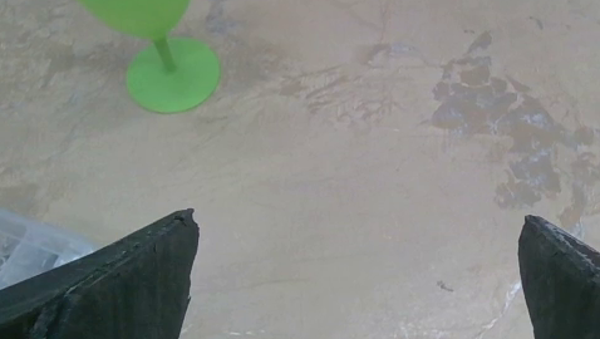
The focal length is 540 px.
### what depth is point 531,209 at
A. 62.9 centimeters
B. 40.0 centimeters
B. 40.0 centimeters

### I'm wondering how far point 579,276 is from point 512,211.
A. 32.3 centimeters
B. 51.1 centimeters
A. 32.3 centimeters

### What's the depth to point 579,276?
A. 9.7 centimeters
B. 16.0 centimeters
A. 9.7 centimeters

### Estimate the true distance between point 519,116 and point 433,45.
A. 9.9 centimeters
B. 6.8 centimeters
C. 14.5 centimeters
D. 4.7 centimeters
A. 9.9 centimeters

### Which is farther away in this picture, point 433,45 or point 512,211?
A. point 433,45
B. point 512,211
A. point 433,45

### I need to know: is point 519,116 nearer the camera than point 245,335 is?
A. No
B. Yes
A. No

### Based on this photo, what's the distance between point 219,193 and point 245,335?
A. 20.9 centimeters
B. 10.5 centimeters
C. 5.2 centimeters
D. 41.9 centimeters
B. 10.5 centimeters

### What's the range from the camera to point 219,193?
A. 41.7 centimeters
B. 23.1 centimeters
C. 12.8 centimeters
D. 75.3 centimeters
A. 41.7 centimeters

